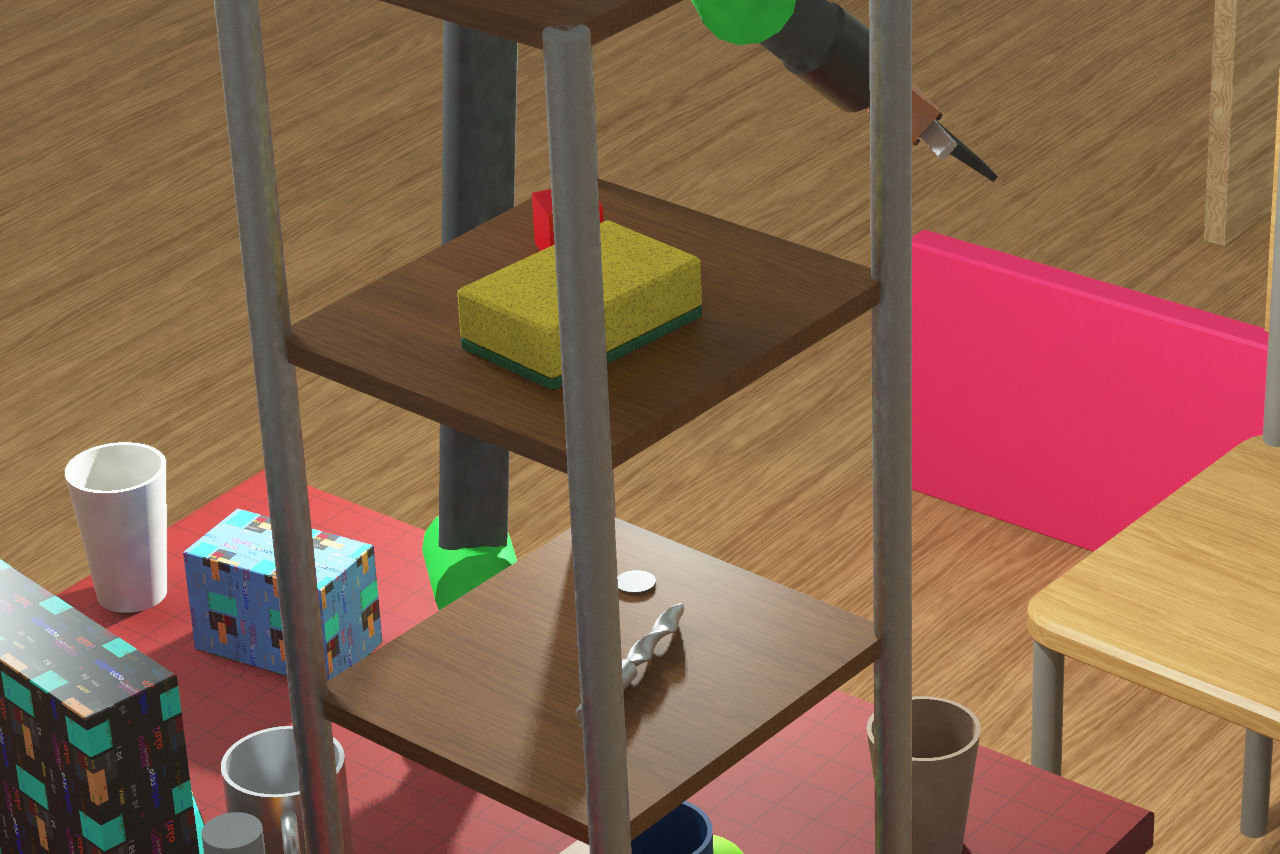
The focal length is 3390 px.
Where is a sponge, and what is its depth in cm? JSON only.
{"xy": [526, 304], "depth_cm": 173.7}
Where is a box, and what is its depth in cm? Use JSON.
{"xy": [250, 598], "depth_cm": 233.9}
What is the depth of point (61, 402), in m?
4.37
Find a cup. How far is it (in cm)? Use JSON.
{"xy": [122, 522], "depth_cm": 239.1}
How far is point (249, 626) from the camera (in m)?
2.35
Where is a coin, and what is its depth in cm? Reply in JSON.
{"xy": [636, 582], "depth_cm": 198.9}
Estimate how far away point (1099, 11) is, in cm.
536.6
